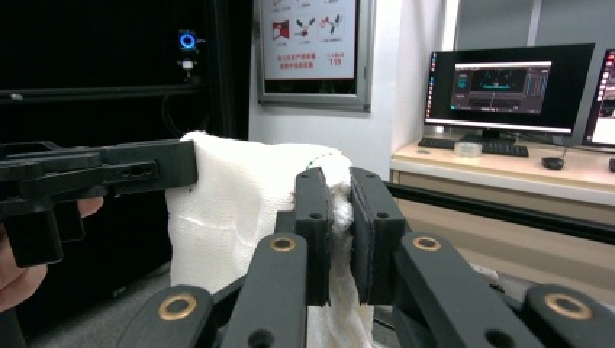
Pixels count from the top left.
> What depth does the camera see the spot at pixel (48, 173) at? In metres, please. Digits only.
0.137
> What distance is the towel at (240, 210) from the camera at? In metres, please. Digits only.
0.163
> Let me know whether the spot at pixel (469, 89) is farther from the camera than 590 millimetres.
yes
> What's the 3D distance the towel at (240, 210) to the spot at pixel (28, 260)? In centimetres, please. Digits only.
9.8
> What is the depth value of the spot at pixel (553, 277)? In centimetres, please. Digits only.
112.1
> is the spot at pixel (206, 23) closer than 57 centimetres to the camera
no
